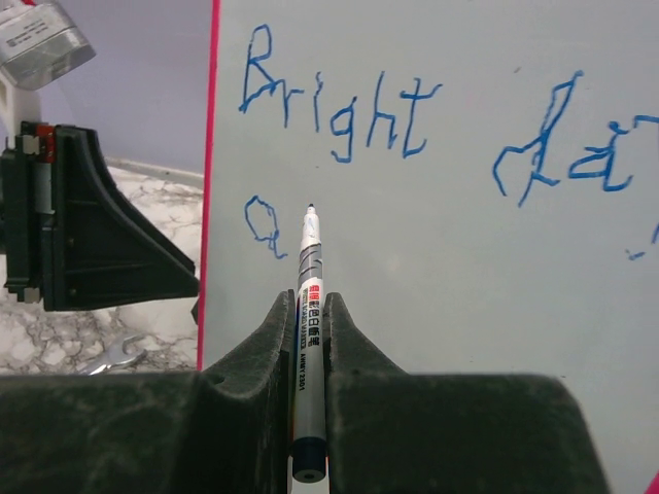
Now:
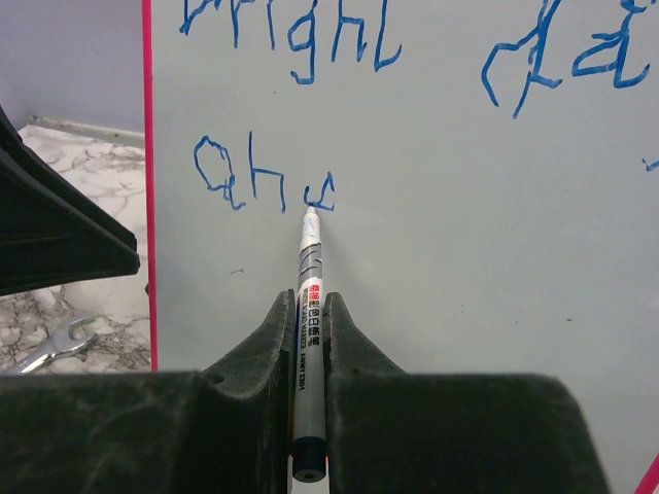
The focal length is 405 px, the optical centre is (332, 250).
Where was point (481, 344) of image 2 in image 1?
hidden
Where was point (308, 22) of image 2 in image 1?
[348, 113]
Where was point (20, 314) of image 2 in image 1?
[81, 329]
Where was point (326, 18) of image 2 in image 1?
[364, 111]
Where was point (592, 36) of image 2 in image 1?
[585, 148]
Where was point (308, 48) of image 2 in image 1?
[347, 134]
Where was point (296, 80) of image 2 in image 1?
[335, 158]
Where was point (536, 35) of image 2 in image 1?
[539, 143]
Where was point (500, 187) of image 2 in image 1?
[506, 263]
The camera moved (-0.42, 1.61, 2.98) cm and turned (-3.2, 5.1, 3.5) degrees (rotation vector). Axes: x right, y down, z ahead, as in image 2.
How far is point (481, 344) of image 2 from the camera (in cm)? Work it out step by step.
Same point in image 1: hidden, so can't triangulate
Estimated depth: about 18.5 cm
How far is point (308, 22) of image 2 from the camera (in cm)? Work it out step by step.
Same point in image 1: (348, 113)
Lens distortion: small
Without the rotation = (348, 113) rotated by (3.2, -5.1, -3.5) degrees = (303, 87)
Parallax in y = 87 - 22 = 65 px
Pixels from centre = 87 - 250 = -163 px
Depth = (focal length * move down - pixels from centre * move ahead) / parallax = (405 * 1.61 - (-163) * 2.98) / 65 = (652.05 - (-485.74)) / 65 = 1137.79 / 65 = 17.5 cm
